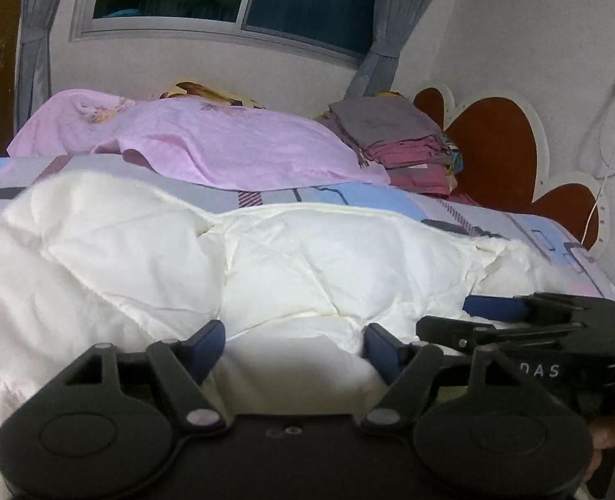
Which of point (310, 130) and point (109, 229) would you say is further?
point (310, 130)

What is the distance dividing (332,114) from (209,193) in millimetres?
1396

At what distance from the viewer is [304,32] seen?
140.6cm

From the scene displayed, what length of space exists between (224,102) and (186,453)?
133.4 centimetres

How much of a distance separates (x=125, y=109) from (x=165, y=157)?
49.0 cm

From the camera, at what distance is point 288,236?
0.171m

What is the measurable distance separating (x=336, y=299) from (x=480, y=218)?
0.462m

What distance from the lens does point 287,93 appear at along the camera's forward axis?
1581 mm

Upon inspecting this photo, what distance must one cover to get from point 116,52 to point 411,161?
1565mm

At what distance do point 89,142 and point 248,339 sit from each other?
23.55 inches

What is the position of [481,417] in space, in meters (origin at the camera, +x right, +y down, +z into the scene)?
(0.038, 0.036, 0.051)

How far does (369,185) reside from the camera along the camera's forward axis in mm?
443

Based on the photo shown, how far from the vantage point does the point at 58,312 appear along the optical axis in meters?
0.104

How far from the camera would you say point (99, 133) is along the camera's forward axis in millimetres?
500

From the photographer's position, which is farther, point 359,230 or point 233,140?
point 233,140

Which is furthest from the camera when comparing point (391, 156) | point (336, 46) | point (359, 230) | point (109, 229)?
point (336, 46)

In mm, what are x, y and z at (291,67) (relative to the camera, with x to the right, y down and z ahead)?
(-82, -1023, 1500)

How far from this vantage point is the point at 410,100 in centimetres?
176.7

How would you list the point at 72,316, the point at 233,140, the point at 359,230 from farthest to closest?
the point at 233,140
the point at 359,230
the point at 72,316

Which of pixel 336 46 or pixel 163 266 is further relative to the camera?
pixel 336 46

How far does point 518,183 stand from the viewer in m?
1.143

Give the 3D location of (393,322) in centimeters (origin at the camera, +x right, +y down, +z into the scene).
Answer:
(5.0, 4.2, 17.1)

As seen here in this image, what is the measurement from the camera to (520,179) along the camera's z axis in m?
1.131
